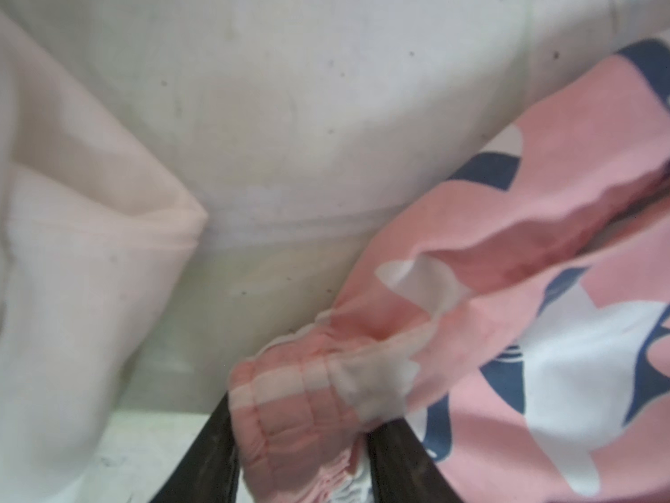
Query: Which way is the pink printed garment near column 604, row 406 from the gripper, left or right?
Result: Right
